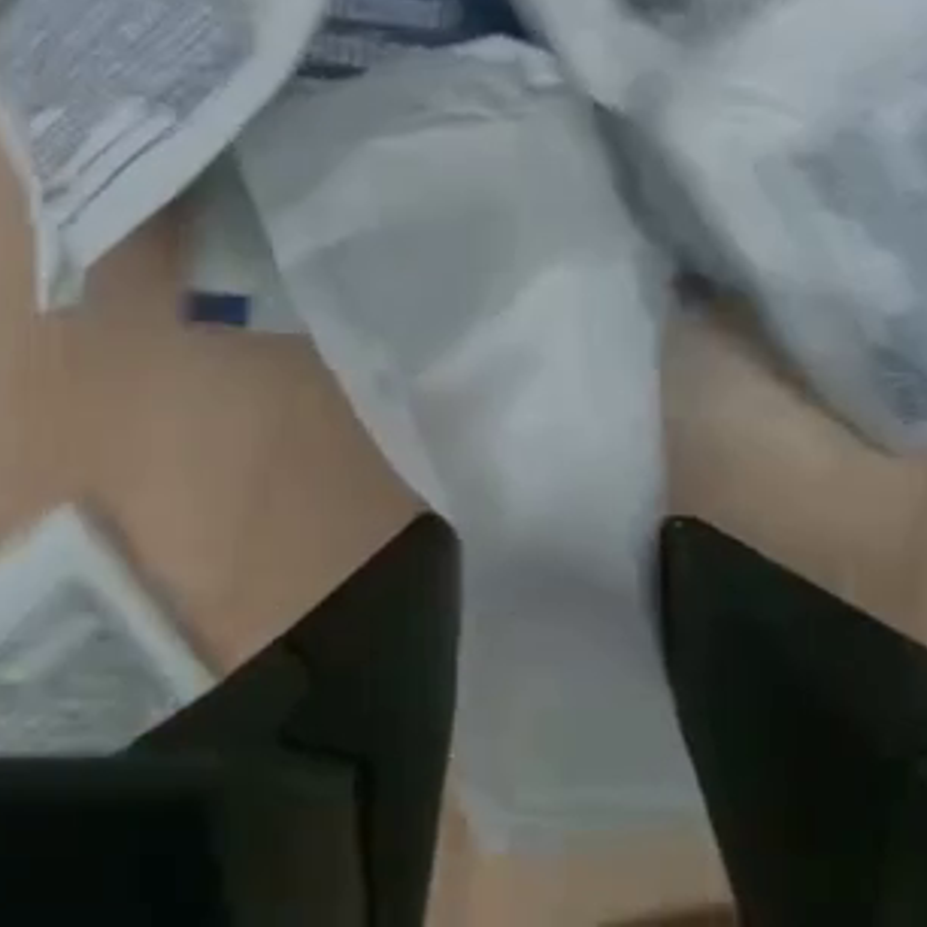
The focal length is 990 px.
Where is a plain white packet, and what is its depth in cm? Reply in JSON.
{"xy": [477, 274], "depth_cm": 9.5}
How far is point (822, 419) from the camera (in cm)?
10.7
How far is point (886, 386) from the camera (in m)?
0.100
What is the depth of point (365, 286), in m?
0.095
